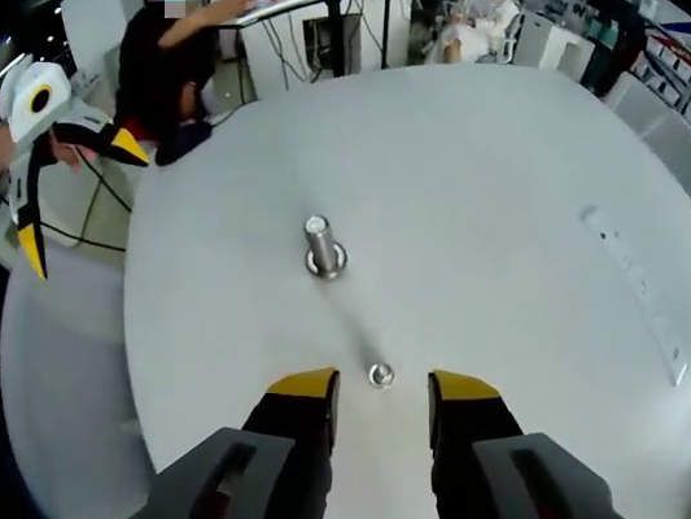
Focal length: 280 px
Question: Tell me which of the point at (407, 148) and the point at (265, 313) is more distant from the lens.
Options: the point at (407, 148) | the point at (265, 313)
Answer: the point at (407, 148)

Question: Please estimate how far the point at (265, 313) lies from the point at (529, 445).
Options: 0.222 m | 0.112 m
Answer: 0.222 m

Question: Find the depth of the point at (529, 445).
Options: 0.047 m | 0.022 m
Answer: 0.047 m

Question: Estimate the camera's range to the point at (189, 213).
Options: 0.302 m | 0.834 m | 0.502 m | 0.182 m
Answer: 0.302 m

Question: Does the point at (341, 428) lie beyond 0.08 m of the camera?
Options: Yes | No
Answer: Yes

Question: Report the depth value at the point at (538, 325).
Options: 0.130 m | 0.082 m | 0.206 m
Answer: 0.206 m

